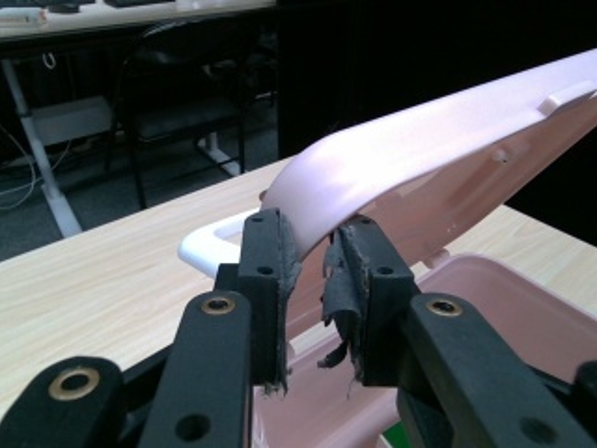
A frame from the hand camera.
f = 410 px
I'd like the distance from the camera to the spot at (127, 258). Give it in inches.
18.8 in
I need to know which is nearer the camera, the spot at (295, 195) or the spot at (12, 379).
the spot at (295, 195)
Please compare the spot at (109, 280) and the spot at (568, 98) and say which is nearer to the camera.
the spot at (568, 98)
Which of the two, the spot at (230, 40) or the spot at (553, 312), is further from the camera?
the spot at (230, 40)
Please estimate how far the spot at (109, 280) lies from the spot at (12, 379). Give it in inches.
5.3 in
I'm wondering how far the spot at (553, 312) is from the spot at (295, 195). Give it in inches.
9.8 in
